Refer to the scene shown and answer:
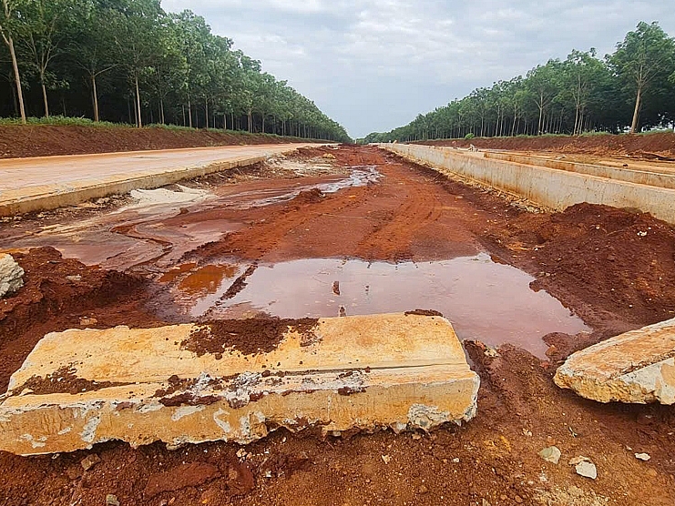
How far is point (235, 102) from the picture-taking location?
46674 mm

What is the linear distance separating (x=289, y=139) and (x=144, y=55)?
158 feet

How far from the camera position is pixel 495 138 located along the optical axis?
55.0 metres

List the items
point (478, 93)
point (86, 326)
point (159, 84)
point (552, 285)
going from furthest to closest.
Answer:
point (478, 93) → point (159, 84) → point (552, 285) → point (86, 326)

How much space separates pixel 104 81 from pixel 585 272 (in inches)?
1445

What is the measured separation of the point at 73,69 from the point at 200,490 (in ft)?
122

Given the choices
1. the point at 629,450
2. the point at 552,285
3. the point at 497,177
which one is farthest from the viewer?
the point at 497,177

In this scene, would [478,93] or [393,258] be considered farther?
[478,93]

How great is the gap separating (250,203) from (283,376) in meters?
7.83

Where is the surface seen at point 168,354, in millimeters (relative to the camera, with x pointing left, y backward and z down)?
(1037, -2484, 624)

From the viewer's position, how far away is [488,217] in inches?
339

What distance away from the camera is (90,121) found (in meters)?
25.0

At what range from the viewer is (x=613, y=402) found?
2353 mm

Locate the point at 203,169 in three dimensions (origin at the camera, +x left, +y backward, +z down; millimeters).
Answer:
(4433, -13392, -2788)

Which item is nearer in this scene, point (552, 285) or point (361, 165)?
point (552, 285)

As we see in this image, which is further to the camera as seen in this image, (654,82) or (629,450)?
(654,82)

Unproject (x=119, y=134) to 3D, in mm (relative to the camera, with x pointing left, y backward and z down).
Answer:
(13304, -24894, -7315)

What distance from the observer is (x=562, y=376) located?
102 inches

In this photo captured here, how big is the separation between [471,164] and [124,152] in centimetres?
1896

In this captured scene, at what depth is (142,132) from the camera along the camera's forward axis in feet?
90.5

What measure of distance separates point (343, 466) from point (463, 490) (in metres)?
0.59

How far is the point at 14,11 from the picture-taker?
755 inches

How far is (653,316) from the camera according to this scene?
360 cm
